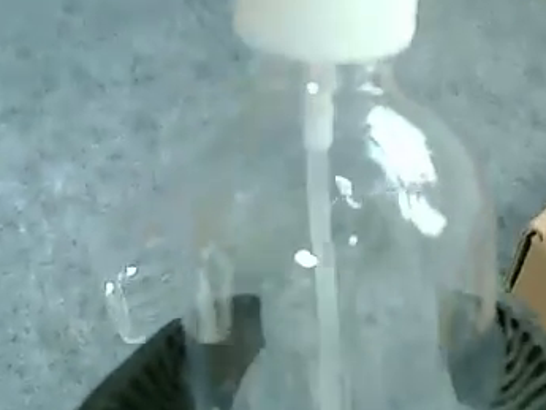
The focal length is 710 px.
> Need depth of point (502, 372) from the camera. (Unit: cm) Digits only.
10.2
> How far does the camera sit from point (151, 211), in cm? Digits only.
28.1
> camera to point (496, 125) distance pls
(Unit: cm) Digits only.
29.4
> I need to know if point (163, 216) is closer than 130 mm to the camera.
no
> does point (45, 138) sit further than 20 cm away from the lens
yes
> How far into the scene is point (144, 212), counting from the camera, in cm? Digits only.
28.1
